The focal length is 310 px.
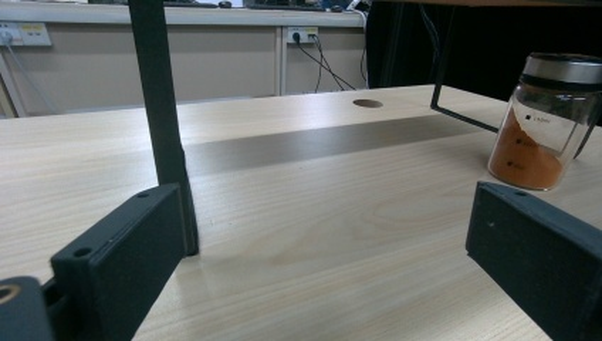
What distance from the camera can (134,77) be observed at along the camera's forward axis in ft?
4.314

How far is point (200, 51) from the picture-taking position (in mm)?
1352

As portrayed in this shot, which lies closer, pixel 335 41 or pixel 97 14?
pixel 97 14

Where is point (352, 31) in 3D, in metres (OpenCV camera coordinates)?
(0.270, -0.724, 1.595)

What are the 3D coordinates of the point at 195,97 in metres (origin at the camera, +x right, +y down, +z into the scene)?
(-0.489, -0.345, 1.429)

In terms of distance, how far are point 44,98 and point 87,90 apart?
0.517ft

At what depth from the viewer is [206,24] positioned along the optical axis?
131.3 centimetres

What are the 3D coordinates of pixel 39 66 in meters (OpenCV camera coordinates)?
(-1.014, -0.410, 1.188)

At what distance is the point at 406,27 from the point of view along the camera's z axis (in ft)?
4.075

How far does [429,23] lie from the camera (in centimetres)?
119.6

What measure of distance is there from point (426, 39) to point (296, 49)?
598 mm

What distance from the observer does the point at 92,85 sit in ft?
4.197

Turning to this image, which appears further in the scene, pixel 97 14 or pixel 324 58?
pixel 324 58

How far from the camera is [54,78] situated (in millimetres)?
1224

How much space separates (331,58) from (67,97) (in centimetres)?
121.1

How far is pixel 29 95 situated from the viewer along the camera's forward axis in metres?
1.221

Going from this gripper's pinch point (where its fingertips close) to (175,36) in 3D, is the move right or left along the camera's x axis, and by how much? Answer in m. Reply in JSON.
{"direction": "left", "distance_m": 0.536}

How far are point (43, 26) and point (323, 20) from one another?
113.9 cm

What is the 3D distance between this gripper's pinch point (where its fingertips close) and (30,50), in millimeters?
1537

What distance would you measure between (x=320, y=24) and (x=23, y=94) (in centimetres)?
129.4

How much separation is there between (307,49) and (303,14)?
0.506ft

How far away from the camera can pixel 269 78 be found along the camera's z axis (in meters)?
1.527

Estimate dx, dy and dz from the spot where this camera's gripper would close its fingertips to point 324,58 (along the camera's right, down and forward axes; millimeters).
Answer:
(113, -589, 1476)
